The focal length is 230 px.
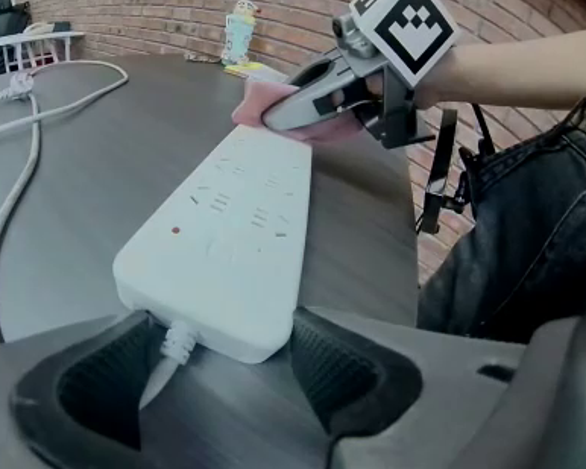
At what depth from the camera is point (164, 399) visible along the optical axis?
0.258 feet

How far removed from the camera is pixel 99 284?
9.3 centimetres

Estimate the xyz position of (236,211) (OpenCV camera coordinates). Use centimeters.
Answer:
(-3.3, -1.3, 13.1)

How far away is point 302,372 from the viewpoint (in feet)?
0.301

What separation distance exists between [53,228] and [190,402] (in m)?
0.131

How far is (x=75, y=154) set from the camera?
13.6 centimetres

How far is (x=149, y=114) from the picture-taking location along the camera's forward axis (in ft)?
0.748

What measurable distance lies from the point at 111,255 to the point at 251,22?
2.569 feet

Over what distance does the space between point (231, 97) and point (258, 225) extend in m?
0.357

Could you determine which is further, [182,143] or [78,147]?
[182,143]

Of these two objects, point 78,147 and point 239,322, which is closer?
point 239,322

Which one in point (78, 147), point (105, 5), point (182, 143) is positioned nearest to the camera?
point (78, 147)

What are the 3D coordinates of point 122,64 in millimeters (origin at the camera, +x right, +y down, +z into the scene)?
(-391, -418, 358)

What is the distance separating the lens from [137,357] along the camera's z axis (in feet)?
0.221

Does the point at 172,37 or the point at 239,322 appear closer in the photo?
the point at 239,322

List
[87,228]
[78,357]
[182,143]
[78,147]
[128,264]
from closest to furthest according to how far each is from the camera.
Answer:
1. [78,357]
2. [128,264]
3. [87,228]
4. [78,147]
5. [182,143]

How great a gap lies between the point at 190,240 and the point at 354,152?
32.2cm

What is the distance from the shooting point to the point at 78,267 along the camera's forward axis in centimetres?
9.1

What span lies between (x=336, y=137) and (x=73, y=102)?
359mm

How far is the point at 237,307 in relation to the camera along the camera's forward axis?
95 mm

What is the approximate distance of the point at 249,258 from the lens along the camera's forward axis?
114 mm

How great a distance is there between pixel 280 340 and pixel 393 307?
0.110 meters

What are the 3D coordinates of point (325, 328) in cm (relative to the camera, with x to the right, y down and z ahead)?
(1.2, 3.3, 8.1)
